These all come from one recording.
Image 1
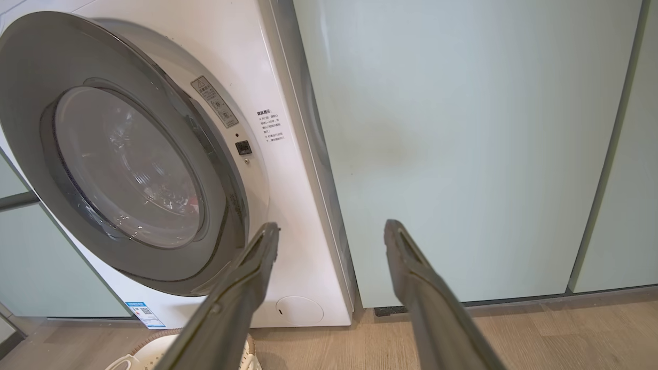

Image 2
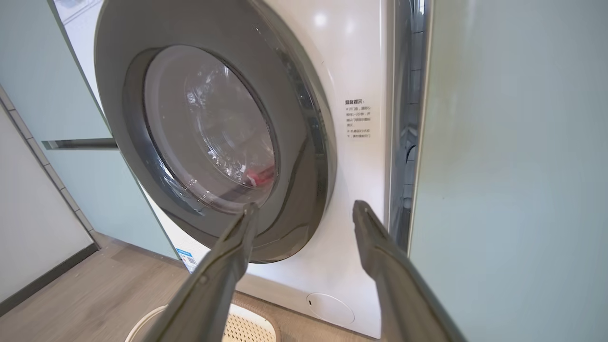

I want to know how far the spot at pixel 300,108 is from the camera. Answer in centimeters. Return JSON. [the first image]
{"value_cm": 38.3}

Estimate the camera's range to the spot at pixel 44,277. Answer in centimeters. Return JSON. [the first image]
{"value_cm": 68.3}

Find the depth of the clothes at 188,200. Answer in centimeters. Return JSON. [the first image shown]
{"value_cm": 49.1}

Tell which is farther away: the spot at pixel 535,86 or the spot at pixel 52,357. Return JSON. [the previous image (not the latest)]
{"value": "spot at pixel 52,357"}

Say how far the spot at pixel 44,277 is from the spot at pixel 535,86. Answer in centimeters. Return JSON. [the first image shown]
{"value_cm": 119.2}

